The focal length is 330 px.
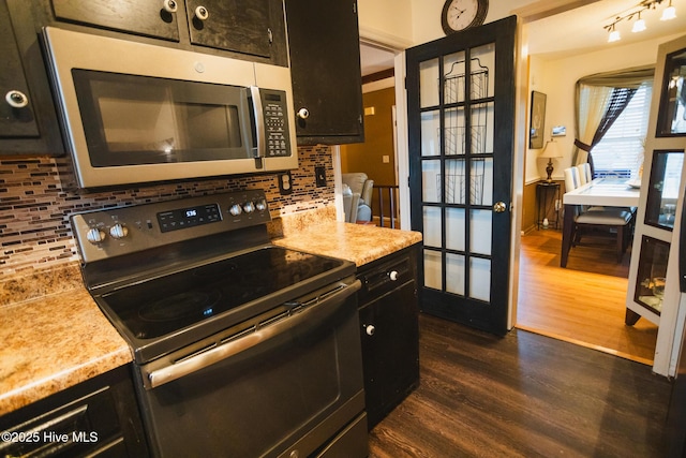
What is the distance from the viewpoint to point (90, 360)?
695mm

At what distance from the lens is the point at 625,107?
15.2 ft

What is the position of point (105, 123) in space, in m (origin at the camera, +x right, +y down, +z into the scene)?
(-0.64, -0.28, 0.88)

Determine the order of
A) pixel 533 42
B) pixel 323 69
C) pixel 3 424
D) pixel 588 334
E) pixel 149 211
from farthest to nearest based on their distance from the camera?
pixel 533 42 > pixel 588 334 > pixel 323 69 > pixel 149 211 > pixel 3 424

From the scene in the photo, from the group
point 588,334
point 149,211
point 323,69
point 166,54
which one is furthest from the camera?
point 588,334

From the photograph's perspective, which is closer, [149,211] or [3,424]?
[3,424]

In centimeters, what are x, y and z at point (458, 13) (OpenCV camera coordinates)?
(76, -143, 216)

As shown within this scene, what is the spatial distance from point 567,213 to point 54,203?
4.13 meters

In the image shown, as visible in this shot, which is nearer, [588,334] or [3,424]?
[3,424]

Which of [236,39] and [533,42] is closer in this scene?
[236,39]

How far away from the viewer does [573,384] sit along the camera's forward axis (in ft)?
5.86

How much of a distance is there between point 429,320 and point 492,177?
1181 mm

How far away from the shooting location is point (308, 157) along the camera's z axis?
5.97ft

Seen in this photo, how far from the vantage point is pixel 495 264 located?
2.22 m

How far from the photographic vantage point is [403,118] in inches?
98.8

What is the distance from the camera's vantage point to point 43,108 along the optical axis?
2.67ft

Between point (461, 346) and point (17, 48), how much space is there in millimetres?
2439

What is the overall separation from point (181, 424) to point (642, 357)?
2.49 m

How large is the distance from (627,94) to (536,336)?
4402 millimetres

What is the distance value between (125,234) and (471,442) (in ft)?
5.42

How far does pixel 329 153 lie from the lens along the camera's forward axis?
193cm

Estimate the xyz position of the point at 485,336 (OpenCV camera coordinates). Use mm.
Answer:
(1002, 756, 2307)

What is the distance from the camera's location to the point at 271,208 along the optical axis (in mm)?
1673
